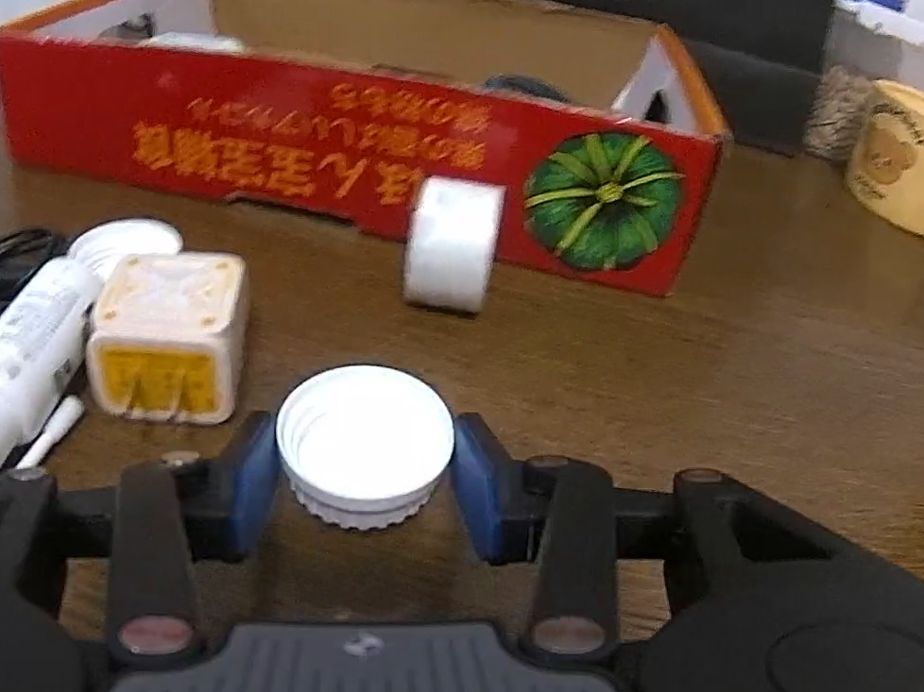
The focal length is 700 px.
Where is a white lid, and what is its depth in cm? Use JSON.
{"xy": [362, 447], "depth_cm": 12.8}
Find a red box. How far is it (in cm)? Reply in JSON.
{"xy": [270, 149], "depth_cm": 28.5}
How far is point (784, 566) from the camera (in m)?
0.061
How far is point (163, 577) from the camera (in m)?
0.066
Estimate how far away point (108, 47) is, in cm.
27.9
